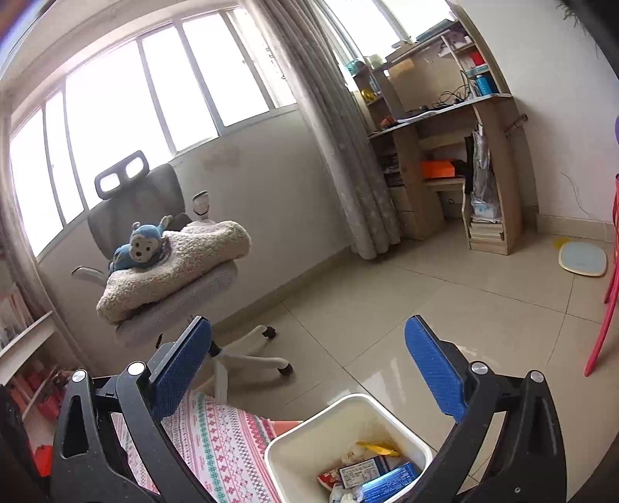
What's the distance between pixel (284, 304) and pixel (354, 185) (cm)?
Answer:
80.0
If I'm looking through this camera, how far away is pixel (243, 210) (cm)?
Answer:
133.5
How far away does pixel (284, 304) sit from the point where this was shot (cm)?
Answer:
141.0
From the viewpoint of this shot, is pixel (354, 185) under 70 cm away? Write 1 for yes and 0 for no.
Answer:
0
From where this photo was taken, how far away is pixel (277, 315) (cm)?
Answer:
133.3
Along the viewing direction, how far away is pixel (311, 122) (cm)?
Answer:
116.2
